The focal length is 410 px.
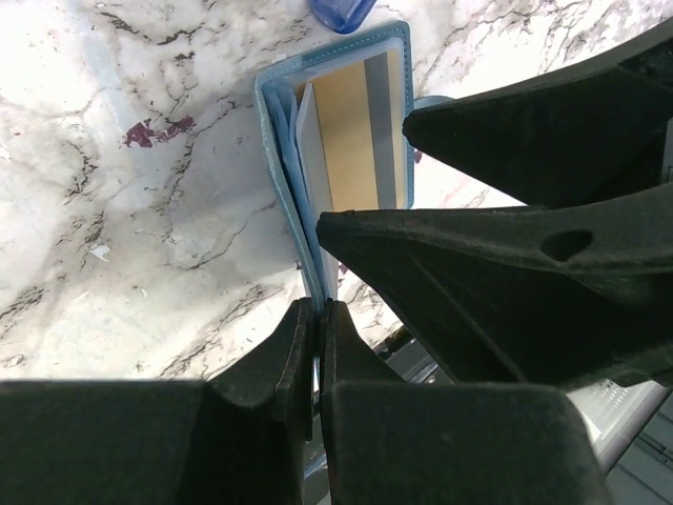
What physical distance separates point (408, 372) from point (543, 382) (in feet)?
0.920

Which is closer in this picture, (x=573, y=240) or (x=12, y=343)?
(x=573, y=240)

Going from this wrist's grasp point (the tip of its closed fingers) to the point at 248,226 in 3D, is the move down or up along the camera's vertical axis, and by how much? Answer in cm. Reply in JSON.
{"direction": "up", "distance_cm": 3.3}

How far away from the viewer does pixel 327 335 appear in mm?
109

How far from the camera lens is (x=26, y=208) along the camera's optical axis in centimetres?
13.4

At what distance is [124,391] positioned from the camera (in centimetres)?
3.3

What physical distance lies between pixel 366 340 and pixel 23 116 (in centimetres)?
23.9

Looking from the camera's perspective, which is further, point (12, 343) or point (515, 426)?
point (12, 343)

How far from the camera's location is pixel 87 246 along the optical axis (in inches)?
5.96

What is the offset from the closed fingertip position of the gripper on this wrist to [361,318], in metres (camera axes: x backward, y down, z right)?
(-0.137, 0.023, 0.021)

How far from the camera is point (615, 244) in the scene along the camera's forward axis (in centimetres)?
7.2

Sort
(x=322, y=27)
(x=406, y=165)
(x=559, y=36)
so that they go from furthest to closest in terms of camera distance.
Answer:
(x=559, y=36) → (x=406, y=165) → (x=322, y=27)

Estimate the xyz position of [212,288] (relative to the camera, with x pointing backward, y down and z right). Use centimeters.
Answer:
(-19.6, 1.5, -6.1)

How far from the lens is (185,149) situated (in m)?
0.157

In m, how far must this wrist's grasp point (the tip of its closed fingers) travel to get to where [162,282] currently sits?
0.076

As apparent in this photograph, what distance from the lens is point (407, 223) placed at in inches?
4.40

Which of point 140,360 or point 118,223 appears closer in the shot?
point 118,223

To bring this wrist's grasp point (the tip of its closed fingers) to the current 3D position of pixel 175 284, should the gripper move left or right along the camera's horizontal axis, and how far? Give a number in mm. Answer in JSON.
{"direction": "left", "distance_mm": 66}

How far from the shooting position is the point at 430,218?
0.109 meters

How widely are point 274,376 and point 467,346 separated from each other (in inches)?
2.74

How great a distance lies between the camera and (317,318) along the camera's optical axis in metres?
0.132

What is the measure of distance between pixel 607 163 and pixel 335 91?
10.8 centimetres

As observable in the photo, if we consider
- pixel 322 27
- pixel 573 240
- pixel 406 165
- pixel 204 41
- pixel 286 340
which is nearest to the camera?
pixel 573 240

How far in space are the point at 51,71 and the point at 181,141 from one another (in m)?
0.044

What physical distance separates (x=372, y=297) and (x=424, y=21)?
0.166 m

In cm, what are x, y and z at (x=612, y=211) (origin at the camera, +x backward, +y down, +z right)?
(-7.8, -0.9, 5.2)

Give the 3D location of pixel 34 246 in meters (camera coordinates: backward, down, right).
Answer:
(-0.140, -0.004, -0.105)
